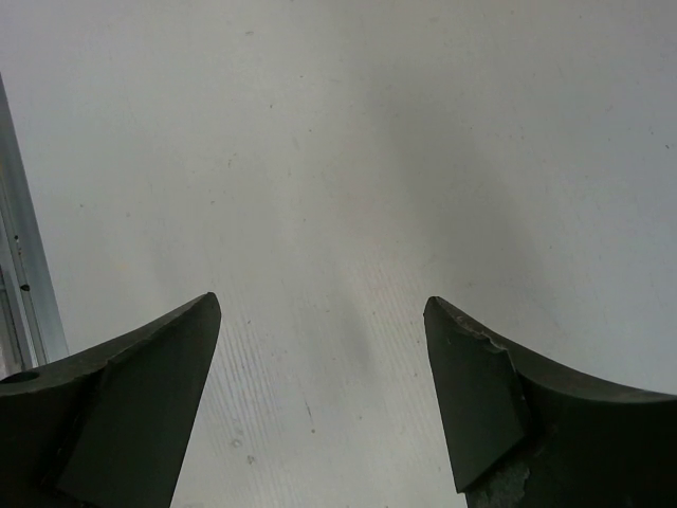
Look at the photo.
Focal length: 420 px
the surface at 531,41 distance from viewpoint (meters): 0.33
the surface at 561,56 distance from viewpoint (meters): 0.33
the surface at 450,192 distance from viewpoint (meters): 0.32
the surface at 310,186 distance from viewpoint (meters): 0.32
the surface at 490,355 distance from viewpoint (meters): 0.09
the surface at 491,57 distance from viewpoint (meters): 0.33
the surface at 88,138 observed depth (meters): 0.33
